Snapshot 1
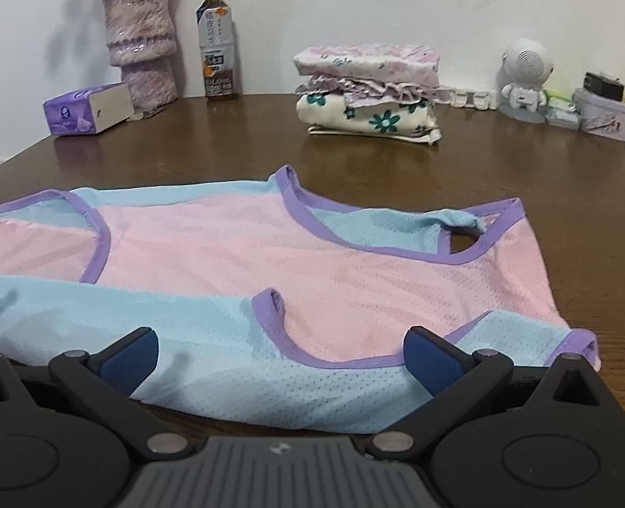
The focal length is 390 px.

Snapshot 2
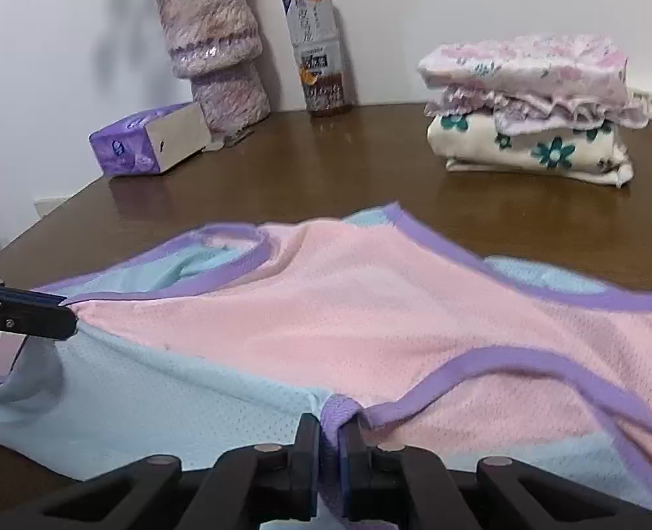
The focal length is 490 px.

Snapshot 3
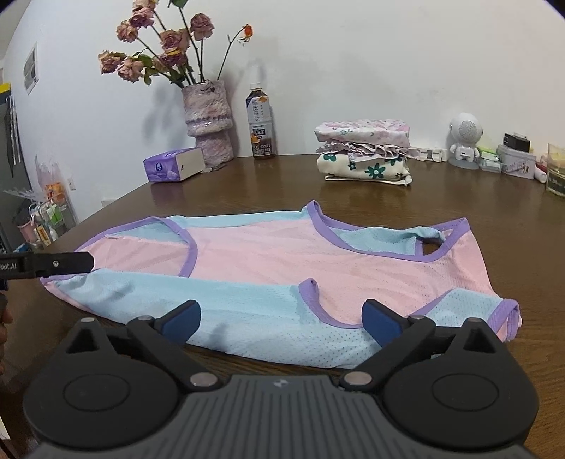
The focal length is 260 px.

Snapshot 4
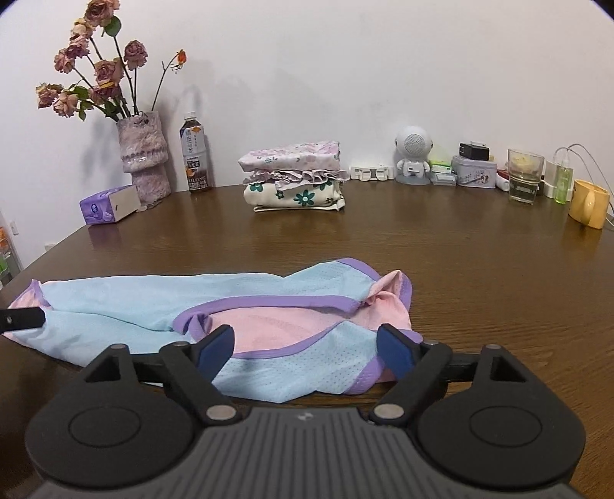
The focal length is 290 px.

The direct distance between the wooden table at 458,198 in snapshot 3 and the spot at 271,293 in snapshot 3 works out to thirty-five centimetres.
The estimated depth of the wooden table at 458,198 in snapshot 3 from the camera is thirty-six centimetres.
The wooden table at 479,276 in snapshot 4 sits twenty-seven centimetres from the camera.
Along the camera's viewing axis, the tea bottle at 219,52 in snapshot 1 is sixty centimetres out.
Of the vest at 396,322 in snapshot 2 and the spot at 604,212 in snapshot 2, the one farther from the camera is the spot at 604,212 in snapshot 2.
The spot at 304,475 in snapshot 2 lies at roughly nine centimetres from the camera.
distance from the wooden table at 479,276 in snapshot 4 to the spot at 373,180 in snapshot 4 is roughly forty-three centimetres
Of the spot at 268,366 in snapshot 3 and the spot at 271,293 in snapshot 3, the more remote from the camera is the spot at 271,293 in snapshot 3.
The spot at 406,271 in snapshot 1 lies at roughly twenty-three centimetres from the camera.
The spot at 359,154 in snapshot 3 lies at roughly forty-two centimetres from the camera.
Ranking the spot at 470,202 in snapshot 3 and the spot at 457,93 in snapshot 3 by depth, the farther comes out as the spot at 457,93 in snapshot 3.
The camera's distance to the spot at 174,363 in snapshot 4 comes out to eight centimetres.
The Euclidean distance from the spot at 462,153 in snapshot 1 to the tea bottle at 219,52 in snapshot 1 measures forty-five centimetres.
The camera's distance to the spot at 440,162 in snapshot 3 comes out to fifty-five centimetres.
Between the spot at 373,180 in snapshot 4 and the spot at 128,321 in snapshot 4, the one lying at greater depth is the spot at 373,180 in snapshot 4.
